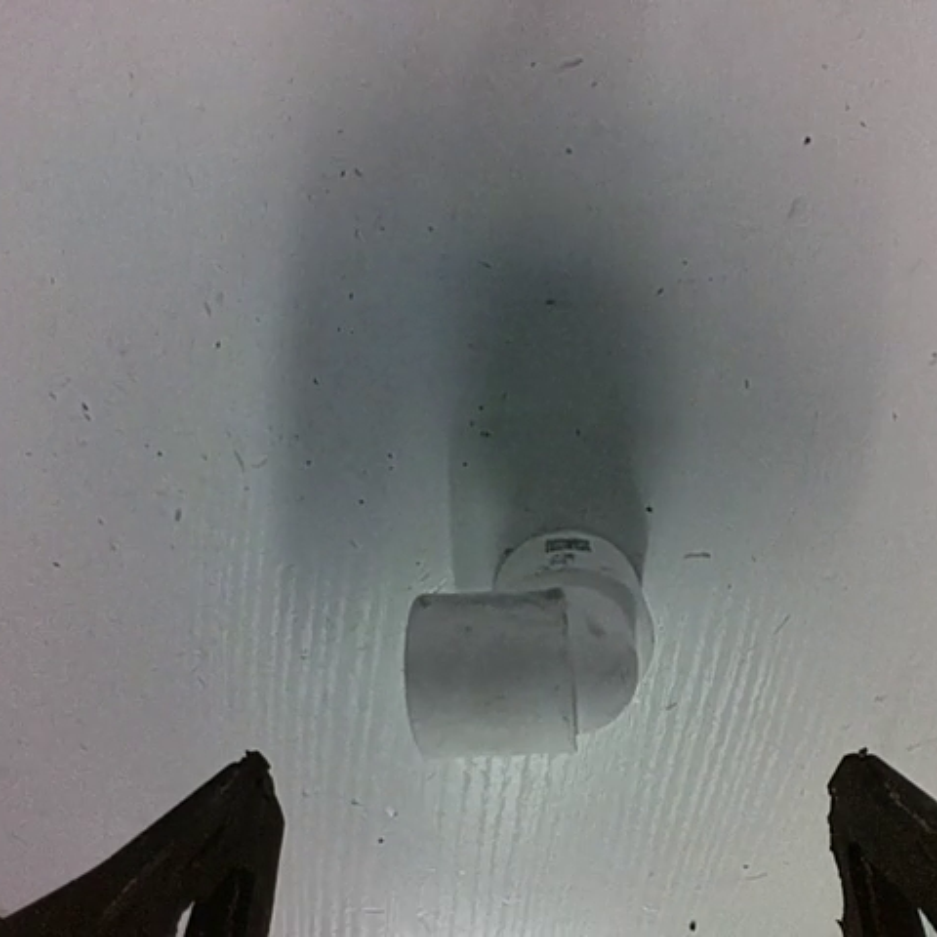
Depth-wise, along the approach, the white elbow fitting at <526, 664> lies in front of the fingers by 0.03 m.
